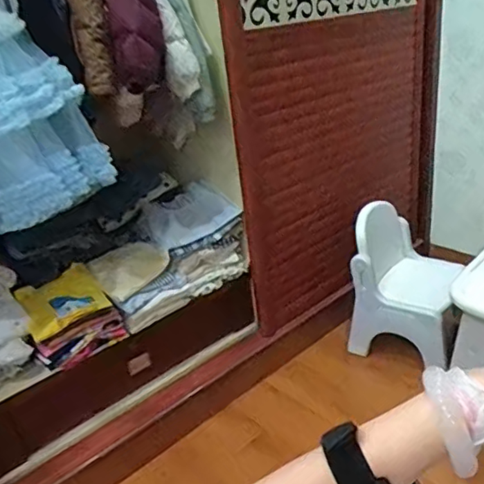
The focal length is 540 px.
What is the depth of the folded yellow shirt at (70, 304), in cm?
143.8
